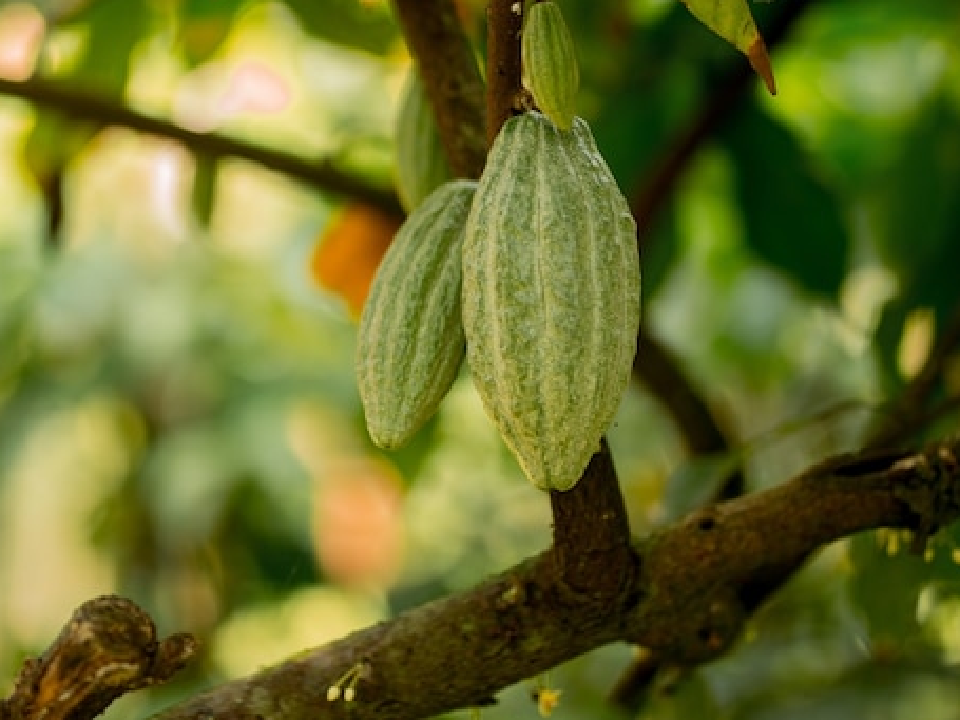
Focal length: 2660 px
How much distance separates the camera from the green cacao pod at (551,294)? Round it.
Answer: Approximately 113 cm
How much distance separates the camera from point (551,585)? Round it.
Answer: Approximately 126 cm
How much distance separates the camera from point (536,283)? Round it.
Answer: Approximately 113 cm
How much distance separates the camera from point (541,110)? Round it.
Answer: Approximately 117 cm
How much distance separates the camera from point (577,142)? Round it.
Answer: Approximately 117 cm
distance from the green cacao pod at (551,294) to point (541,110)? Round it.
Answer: Approximately 9 cm
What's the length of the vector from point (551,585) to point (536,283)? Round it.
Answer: Approximately 20 cm
